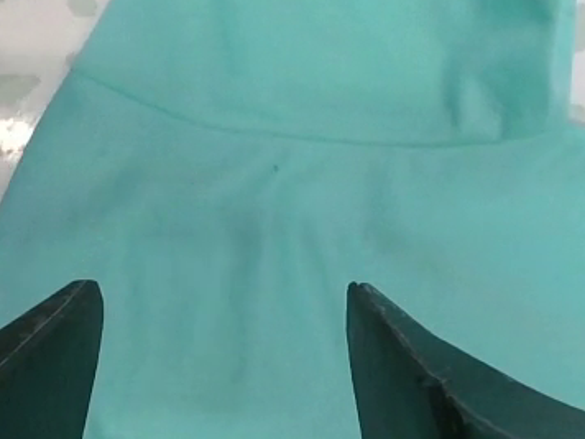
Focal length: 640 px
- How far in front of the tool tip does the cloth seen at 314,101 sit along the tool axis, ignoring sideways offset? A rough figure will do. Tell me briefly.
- 11 centimetres in the pointing direction.
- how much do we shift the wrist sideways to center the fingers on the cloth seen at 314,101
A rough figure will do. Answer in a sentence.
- It's 3 centimetres to the right.
